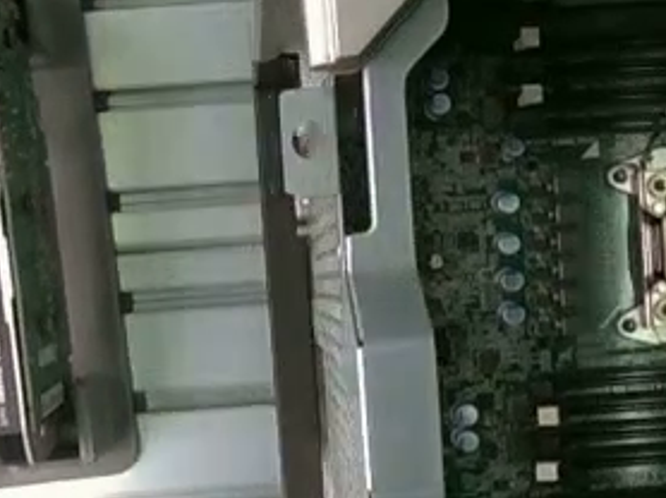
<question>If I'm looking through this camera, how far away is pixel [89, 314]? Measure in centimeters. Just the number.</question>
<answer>35</answer>
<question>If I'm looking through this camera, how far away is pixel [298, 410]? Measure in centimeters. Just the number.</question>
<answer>35</answer>
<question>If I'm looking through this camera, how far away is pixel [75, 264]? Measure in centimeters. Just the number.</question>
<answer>36</answer>
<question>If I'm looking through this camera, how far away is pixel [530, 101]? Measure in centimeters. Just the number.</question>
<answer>35</answer>
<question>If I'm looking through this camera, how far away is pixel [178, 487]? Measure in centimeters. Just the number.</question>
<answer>36</answer>
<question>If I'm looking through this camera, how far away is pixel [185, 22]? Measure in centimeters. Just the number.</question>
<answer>37</answer>
